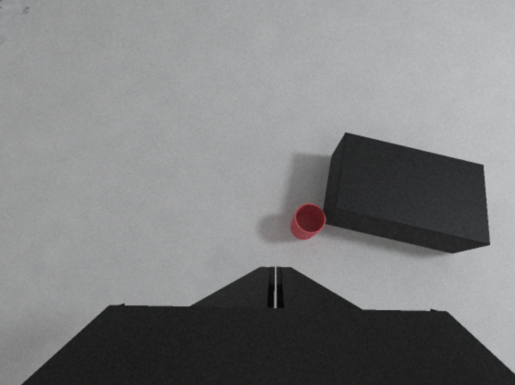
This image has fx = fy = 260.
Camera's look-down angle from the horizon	67 degrees
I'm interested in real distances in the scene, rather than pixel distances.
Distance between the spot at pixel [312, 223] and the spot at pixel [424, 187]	125 mm
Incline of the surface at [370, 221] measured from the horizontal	89 degrees
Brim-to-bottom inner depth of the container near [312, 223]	32 mm
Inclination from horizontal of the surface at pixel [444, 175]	0 degrees
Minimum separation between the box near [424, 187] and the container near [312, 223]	6 mm
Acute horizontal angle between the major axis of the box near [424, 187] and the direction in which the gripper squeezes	11 degrees
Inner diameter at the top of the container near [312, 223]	30 mm
